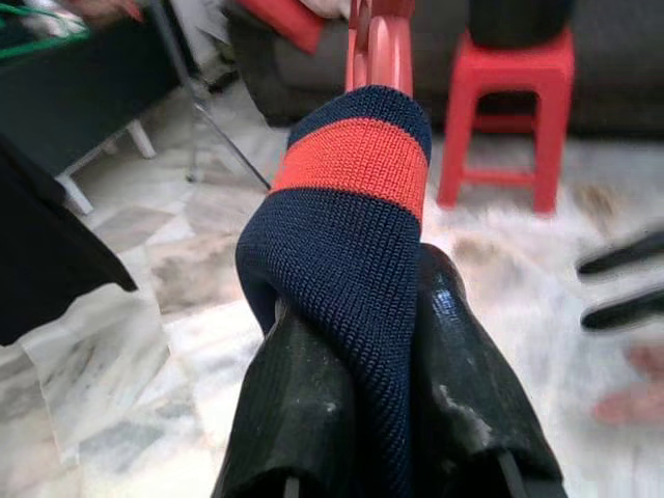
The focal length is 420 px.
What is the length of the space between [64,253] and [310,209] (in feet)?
3.482

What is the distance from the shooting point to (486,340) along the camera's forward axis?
0.061 m

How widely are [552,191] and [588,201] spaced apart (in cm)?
14.8

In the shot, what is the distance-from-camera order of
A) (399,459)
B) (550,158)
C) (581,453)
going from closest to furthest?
(399,459) < (581,453) < (550,158)

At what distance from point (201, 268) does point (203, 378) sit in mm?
366

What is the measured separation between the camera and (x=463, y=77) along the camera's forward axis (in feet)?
3.426

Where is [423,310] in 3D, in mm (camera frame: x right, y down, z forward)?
(14, 10, 65)

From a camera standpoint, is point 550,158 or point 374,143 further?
point 550,158

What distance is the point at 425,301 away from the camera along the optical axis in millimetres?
67

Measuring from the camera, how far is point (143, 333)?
1105 millimetres

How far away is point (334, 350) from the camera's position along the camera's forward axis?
0.061 meters

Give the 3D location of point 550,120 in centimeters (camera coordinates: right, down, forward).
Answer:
(53.9, -31.8, 104.5)

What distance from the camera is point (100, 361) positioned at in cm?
106.7

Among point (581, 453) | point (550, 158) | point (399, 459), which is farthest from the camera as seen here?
point (550, 158)

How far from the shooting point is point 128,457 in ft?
2.899

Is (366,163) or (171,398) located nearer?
(366,163)

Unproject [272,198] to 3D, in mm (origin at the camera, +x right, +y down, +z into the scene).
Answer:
(-12, -9, 79)

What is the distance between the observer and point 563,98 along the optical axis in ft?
3.282

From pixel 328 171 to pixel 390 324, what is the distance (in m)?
0.028

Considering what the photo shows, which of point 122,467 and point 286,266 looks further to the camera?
point 122,467

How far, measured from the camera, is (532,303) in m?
0.992

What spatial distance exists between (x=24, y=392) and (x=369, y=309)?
130.6 cm

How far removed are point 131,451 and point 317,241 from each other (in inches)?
40.49
